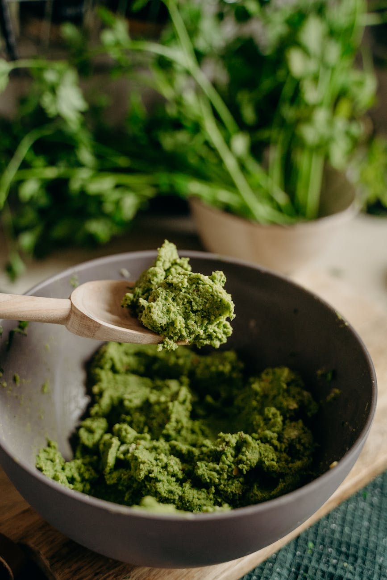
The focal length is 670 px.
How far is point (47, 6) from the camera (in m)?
0.452
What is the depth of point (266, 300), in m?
0.367
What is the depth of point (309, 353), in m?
0.356
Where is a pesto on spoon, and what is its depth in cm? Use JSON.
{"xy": [181, 301], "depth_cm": 31.0}
